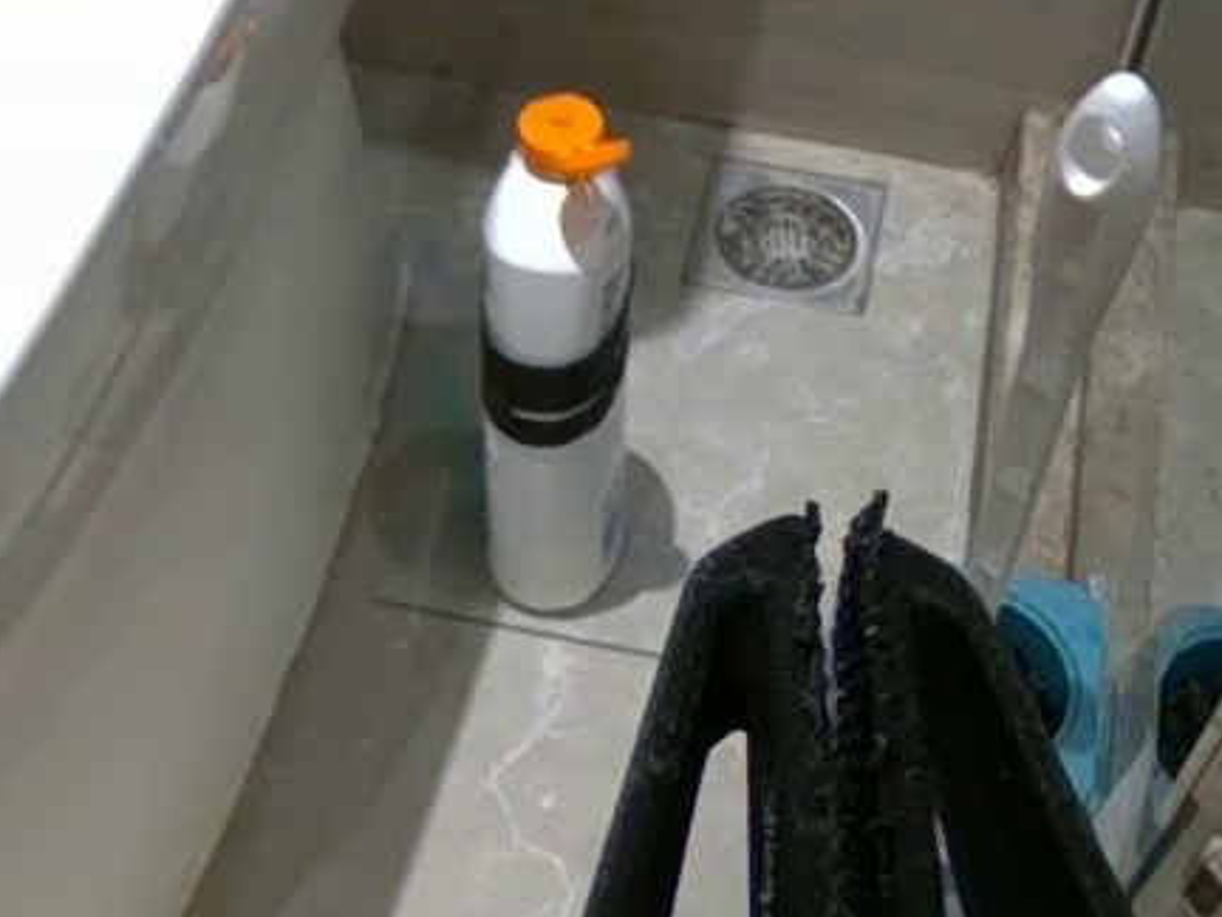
Can you estimate how wide the cleaner bottle at 555,394 actually is?
About 6.1 cm

please estimate depth for the floor tiles at 408,844
About 80.5 cm

hey which is further back, the cleaner bottle at 555,394 or the floor drain at 784,236
The floor drain

how far apart the cleaner bottle at 555,394 and the floor drain at 784,236
About 32.8 cm

